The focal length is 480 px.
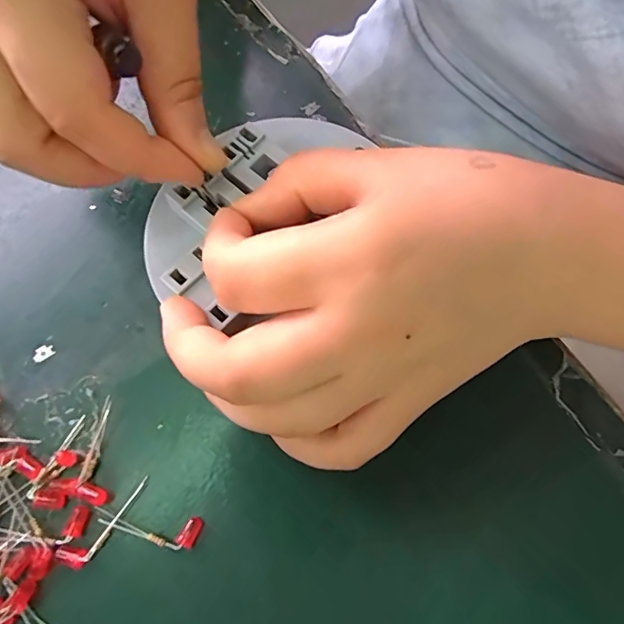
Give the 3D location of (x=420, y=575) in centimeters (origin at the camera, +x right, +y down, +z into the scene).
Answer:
(6.0, 14.5, 26.5)

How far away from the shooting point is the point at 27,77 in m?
0.129

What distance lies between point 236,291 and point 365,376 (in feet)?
0.141

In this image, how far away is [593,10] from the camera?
0.513ft

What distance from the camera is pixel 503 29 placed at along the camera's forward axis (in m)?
0.185

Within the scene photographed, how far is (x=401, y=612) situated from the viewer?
0.264m

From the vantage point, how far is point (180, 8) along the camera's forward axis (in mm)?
148

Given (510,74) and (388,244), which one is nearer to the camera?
(388,244)

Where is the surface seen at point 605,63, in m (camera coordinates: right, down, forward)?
(0.099, -0.084, 0.163)

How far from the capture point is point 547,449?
25.4 centimetres

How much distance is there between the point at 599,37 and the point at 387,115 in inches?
5.69

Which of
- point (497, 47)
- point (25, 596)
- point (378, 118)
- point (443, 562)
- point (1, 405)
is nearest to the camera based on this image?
point (25, 596)

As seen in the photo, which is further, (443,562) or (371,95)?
(371,95)

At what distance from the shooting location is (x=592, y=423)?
0.557 feet

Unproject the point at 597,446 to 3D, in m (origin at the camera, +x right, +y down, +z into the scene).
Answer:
(0.099, 0.046, 0.167)

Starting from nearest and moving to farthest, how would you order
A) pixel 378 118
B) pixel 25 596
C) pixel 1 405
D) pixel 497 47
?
pixel 25 596 → pixel 1 405 → pixel 497 47 → pixel 378 118

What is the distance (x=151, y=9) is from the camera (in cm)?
14.3

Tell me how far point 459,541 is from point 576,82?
0.736ft

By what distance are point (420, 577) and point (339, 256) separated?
0.717ft

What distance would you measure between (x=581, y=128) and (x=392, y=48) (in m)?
0.146

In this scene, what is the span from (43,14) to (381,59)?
229 mm

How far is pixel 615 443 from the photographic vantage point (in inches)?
6.60

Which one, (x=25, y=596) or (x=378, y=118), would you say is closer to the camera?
(x=25, y=596)
